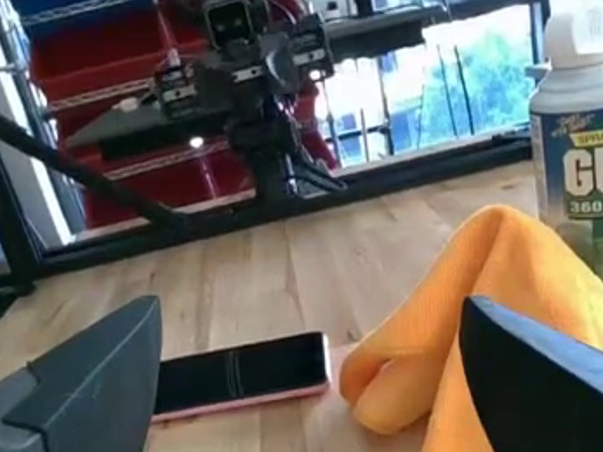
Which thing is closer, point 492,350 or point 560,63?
point 492,350

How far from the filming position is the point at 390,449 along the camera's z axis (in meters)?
0.329

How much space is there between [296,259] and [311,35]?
238 mm

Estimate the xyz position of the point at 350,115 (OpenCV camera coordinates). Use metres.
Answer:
(0.284, -0.660, 3.382)

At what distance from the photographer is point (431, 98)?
353.9 centimetres

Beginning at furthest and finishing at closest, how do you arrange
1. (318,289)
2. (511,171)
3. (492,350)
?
1. (511,171)
2. (318,289)
3. (492,350)

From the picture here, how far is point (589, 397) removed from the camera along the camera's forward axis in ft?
0.231

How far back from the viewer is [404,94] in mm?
3513

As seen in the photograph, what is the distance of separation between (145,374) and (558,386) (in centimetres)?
6.2

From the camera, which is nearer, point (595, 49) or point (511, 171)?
point (595, 49)

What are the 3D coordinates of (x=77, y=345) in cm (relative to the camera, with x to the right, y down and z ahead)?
(-3.3, 1.7, 8.0)

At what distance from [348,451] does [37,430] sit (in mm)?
302

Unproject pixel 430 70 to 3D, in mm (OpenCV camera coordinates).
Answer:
(781, -953, 3481)

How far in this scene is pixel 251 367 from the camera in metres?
0.428

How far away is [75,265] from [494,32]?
328.5cm

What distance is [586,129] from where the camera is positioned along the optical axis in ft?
1.160

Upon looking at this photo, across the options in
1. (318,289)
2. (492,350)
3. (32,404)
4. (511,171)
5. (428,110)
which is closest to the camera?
(32,404)

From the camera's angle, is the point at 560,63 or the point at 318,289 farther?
the point at 318,289

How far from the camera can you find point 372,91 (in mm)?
3334

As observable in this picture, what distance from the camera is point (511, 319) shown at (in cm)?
9.5

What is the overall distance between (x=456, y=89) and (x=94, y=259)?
3.163 meters

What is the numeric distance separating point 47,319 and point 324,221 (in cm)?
34.5

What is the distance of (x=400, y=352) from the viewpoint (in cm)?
32.3
